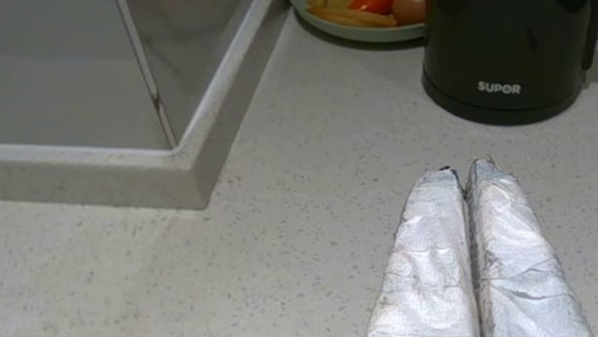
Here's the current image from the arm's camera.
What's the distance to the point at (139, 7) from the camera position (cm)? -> 42.2 cm
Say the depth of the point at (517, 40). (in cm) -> 45.4 cm
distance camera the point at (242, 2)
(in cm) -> 61.1 cm
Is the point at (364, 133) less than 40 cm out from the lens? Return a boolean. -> false
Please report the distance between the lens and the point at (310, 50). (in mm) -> 642 mm
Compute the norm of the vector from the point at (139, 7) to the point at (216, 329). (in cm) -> 20.7 cm
